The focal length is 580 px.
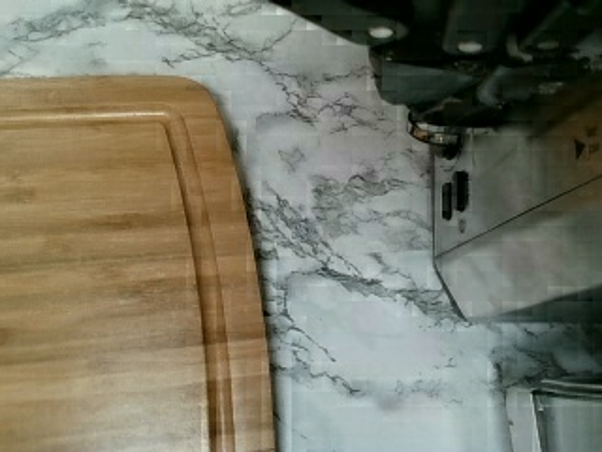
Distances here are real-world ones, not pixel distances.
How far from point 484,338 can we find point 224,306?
0.406ft

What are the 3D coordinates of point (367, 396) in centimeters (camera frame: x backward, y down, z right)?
(-26.4, 7.8, 3.0)

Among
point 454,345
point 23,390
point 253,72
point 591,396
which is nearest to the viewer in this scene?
point 591,396

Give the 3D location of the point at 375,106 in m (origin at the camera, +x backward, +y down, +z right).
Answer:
(-0.295, -0.061, 0.038)

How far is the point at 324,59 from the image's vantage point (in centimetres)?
29.8

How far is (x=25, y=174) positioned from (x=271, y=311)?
12.1 centimetres

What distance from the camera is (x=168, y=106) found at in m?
0.267

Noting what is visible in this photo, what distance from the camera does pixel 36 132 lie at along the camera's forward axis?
0.855 feet

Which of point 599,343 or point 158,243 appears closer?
point 158,243

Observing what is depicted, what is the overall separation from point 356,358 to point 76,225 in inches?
5.36

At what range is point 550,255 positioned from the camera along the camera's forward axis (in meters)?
0.167

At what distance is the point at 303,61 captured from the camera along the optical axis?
11.70 inches

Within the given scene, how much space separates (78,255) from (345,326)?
0.121 m

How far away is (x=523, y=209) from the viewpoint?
173 millimetres

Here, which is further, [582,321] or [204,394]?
[582,321]

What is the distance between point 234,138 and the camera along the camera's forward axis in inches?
11.25

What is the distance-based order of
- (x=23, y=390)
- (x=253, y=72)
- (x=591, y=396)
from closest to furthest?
(x=591, y=396), (x=23, y=390), (x=253, y=72)

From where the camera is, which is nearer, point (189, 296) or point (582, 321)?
point (189, 296)

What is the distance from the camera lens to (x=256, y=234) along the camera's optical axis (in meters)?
0.277

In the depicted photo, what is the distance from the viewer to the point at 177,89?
0.883 ft

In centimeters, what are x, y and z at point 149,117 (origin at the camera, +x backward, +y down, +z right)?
(-26.7, -4.9, -6.8)

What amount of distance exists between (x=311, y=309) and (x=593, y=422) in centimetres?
12.9

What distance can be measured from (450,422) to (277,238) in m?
0.117
